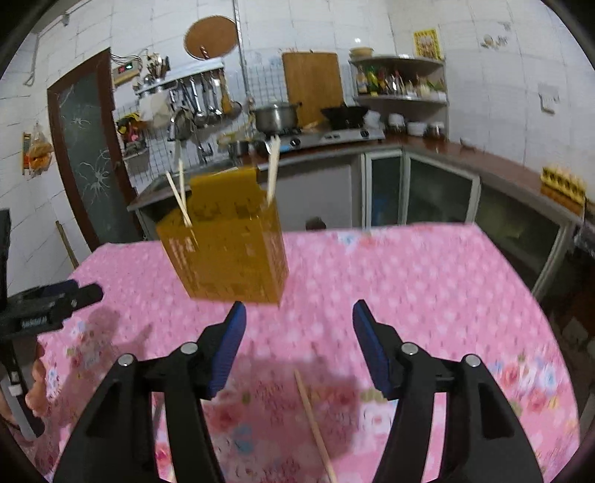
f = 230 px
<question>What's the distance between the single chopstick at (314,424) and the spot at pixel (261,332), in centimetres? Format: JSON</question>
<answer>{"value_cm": 13.2}</answer>
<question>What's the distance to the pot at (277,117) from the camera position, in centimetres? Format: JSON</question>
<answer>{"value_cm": 109.5}</answer>
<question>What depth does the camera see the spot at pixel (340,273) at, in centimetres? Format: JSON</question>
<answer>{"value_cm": 33.5}</answer>
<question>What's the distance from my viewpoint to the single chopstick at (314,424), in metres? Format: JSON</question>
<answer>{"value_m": 0.162}</answer>
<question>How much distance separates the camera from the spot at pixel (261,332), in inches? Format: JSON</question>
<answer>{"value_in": 10.4}</answer>
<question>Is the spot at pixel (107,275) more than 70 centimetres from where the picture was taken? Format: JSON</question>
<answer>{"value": false}</answer>
